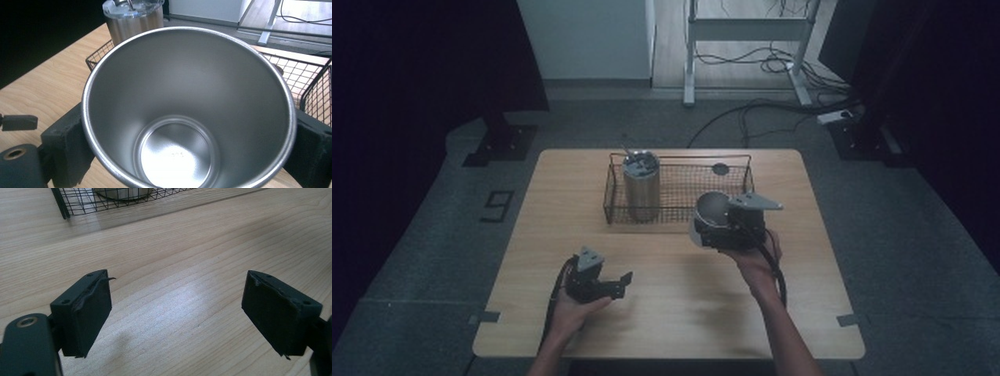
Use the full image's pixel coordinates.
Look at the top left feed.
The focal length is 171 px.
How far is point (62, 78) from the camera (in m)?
0.422
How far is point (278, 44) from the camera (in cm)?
147.4
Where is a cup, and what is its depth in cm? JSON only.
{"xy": [188, 97], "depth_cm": 11.2}
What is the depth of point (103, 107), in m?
0.078
